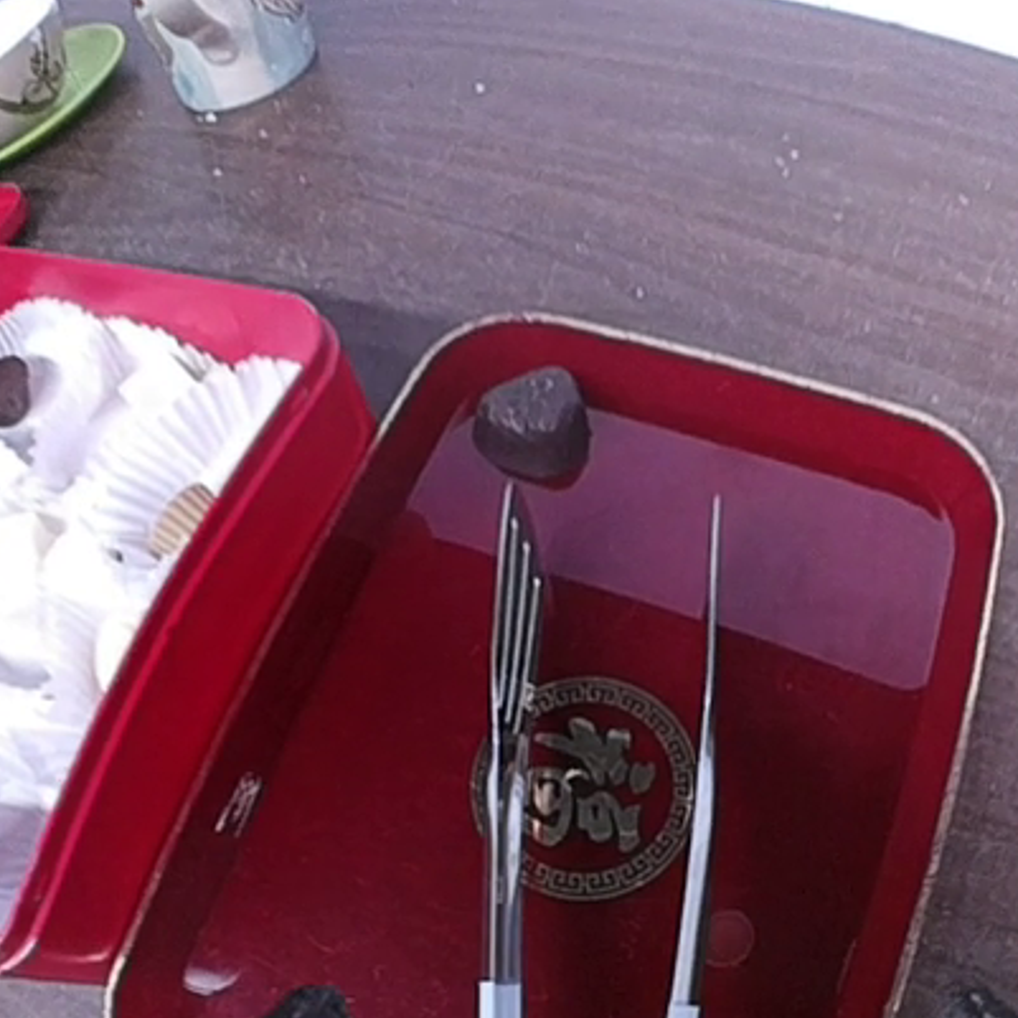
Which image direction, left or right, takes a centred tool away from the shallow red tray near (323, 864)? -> Right.
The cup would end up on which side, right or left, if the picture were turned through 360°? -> Left.
